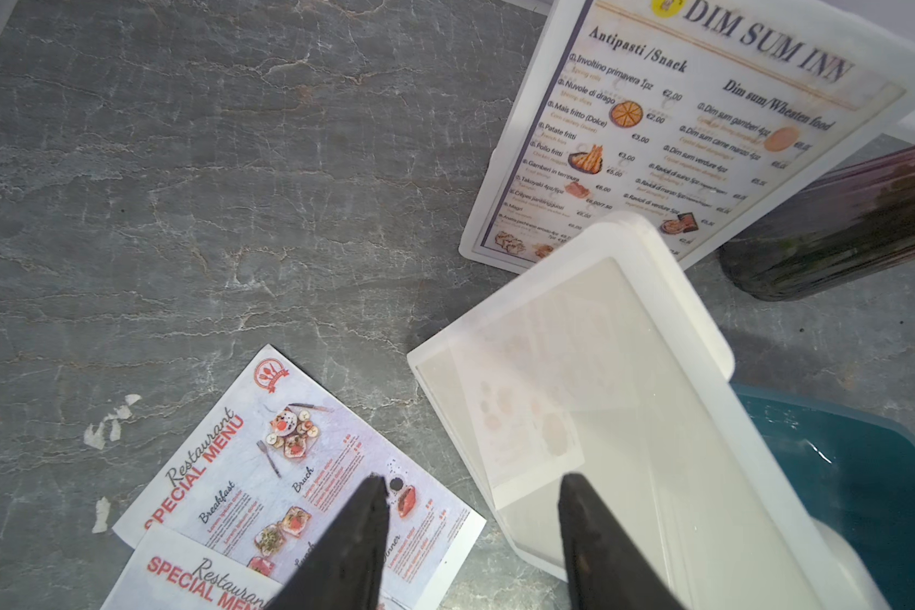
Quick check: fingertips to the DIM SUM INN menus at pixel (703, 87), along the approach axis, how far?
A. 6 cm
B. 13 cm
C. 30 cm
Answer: B
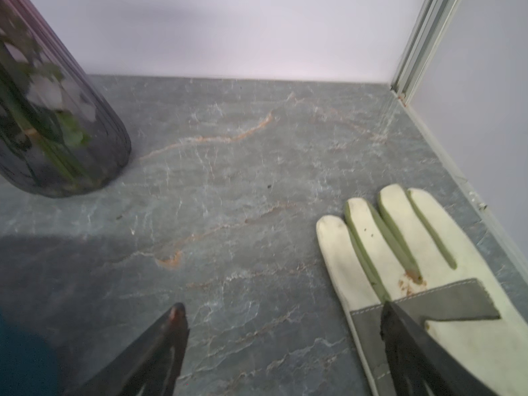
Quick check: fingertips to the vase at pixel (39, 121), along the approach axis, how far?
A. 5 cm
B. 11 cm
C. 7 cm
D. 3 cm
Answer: B
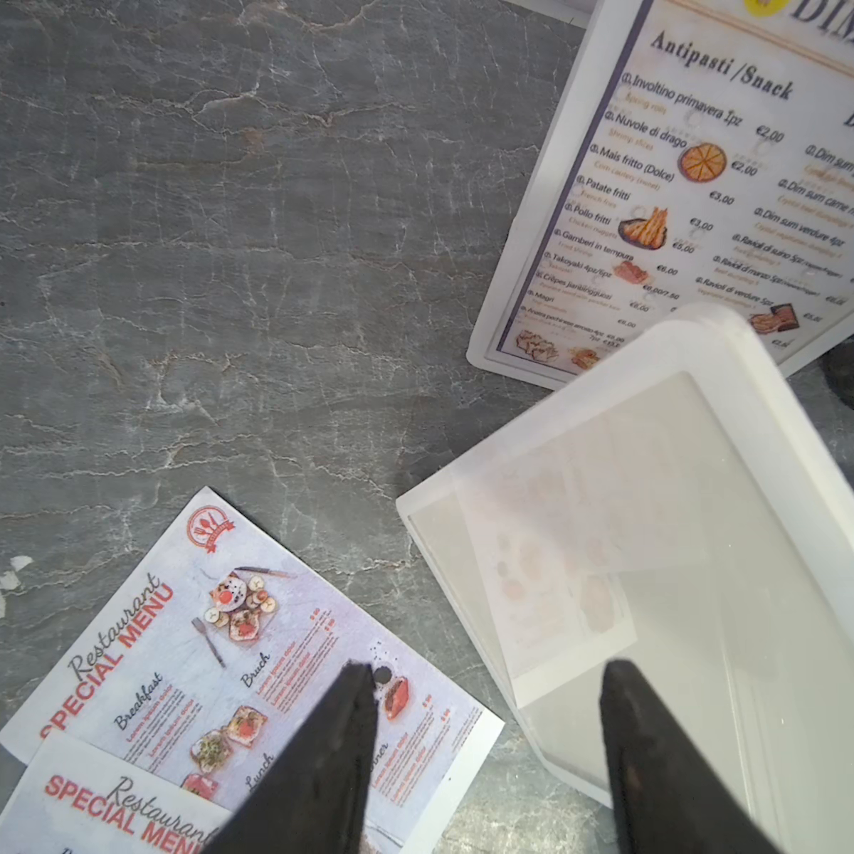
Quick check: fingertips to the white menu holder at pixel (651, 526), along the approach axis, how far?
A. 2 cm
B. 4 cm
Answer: B
